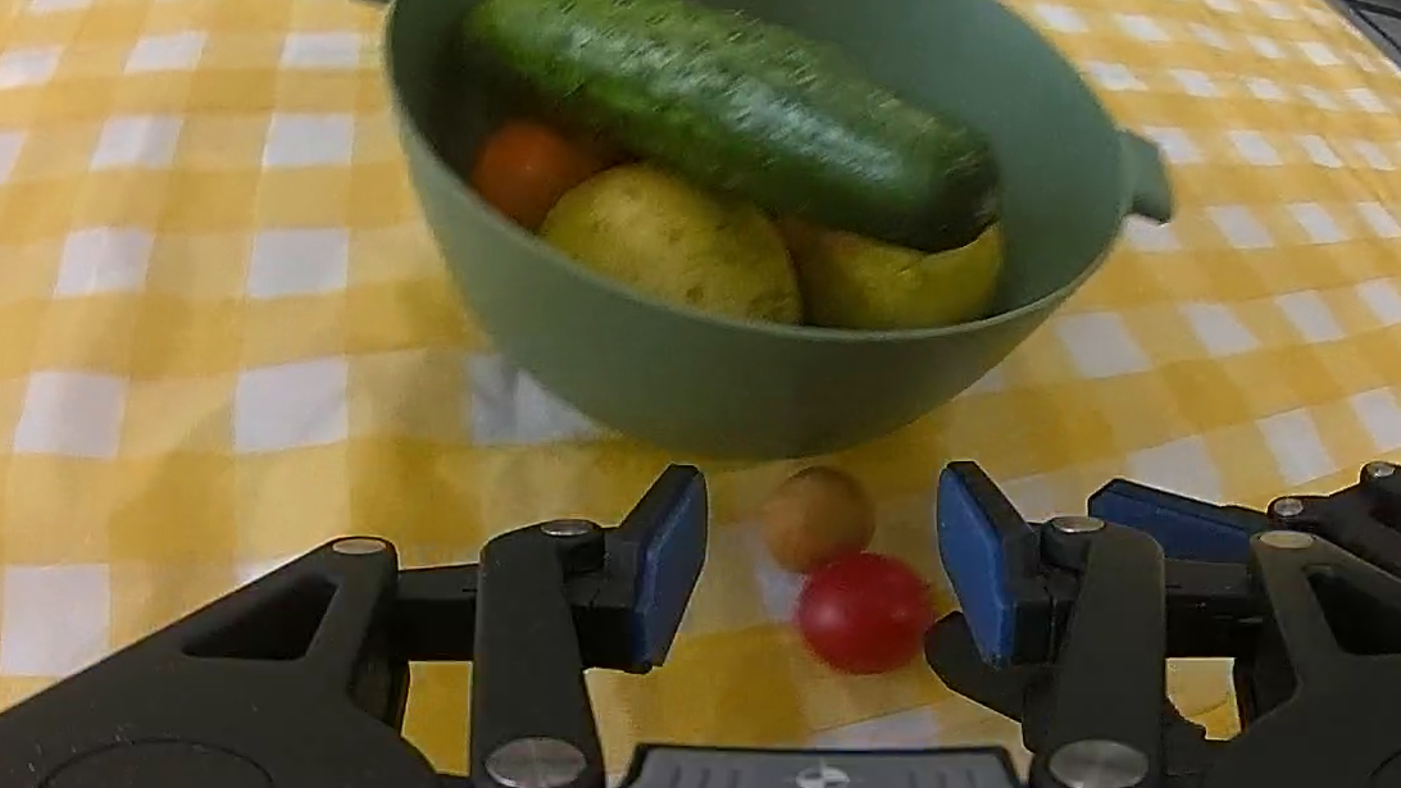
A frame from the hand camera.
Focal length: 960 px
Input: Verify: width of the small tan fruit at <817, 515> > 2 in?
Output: No
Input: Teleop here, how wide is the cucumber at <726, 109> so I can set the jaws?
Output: 1.5 in
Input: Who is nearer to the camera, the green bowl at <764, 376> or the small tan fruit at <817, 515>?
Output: The green bowl
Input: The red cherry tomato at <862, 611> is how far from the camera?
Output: 7.7 in
